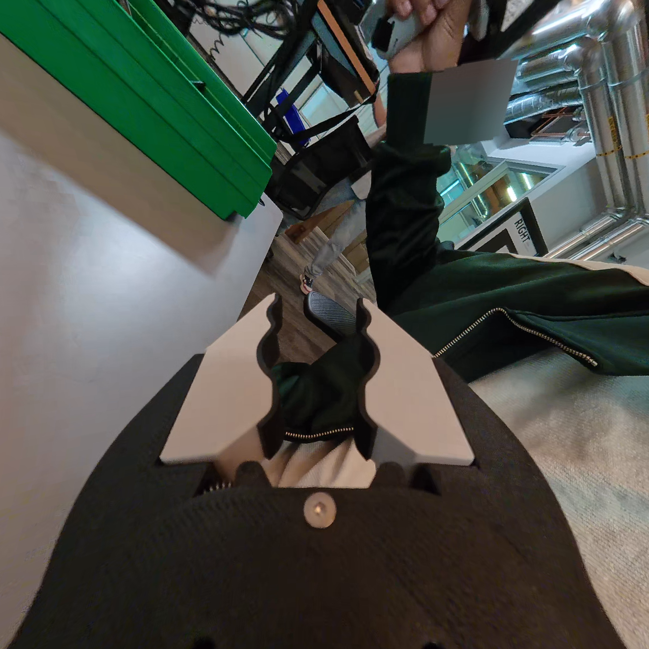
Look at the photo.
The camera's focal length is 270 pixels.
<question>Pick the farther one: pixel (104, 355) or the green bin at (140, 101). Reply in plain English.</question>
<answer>The farther one is the green bin at (140, 101).</answer>
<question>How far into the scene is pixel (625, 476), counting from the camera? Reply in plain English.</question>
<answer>Around 16.2 centimetres.</answer>
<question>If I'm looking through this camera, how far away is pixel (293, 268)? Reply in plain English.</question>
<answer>Roughly 255.9 centimetres.</answer>
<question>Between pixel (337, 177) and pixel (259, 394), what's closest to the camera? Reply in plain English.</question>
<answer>Pixel (259, 394) is the nearer one.</answer>
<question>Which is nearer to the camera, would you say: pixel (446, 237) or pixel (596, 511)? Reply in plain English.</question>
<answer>I'd say pixel (596, 511).</answer>
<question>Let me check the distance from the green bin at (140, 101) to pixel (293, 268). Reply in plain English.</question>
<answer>Estimated: 228.2 centimetres.</answer>
